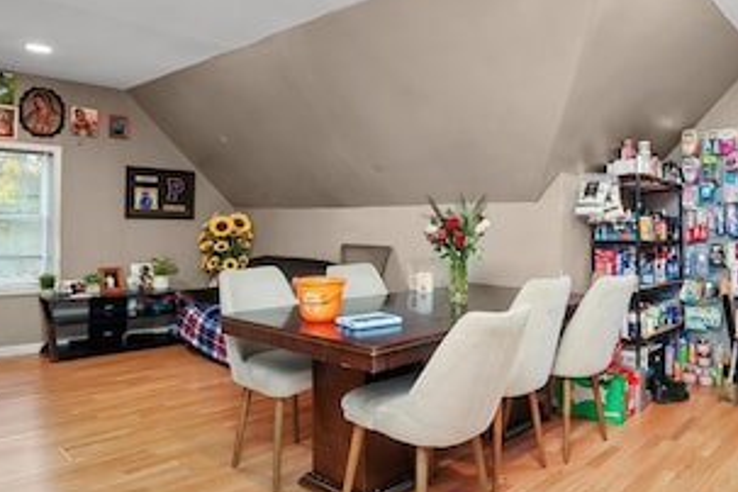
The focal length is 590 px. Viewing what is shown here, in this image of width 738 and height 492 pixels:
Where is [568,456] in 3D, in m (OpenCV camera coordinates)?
(1.08, 1.11, 3.00)

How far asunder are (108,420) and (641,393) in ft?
11.2

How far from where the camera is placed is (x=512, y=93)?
3469 mm

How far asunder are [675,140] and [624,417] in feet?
7.67

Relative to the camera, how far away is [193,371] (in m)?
5.16

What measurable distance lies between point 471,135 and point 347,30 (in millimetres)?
1060

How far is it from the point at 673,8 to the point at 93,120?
540 centimetres

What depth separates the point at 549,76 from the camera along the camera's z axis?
3216 millimetres

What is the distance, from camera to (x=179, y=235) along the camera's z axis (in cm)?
689

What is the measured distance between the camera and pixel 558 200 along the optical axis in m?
3.88

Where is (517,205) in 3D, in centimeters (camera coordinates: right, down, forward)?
(112, -30, 413)

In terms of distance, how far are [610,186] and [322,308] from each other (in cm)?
224

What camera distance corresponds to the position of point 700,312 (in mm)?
4158

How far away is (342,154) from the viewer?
16.6 ft

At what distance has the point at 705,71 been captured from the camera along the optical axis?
3.75 meters

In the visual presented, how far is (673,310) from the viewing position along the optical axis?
164 inches

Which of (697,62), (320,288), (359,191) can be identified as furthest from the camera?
(359,191)

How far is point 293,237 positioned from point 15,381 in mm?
2553

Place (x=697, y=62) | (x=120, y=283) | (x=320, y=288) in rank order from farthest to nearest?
(x=120, y=283) → (x=697, y=62) → (x=320, y=288)

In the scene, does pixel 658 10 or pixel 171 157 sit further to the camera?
pixel 171 157

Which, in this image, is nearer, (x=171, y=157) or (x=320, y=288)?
(x=320, y=288)

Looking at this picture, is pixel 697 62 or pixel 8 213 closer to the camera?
pixel 697 62

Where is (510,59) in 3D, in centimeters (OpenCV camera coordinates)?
(85, -110, 329)
